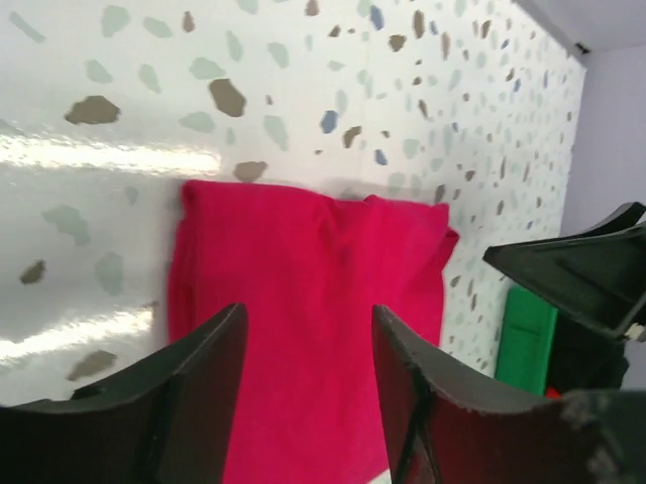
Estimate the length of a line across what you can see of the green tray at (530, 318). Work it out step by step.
True size ≈ 6.3 cm
Edge pixels: (500, 336), (551, 344)
Size in the image = √((551 - 500)² + (344 - 336)²) = 52 px
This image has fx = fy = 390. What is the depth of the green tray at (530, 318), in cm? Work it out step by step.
Depth = focal length × true size / size in the image = 390 × 6.3 / 52 = 47.2 cm
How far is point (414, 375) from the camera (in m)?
0.081
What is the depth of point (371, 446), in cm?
29.3
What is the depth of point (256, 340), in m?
0.207
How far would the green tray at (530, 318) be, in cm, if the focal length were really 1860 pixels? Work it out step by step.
Depth = focal length × true size / size in the image = 1860 × 6.3 / 52 = 225.3 cm
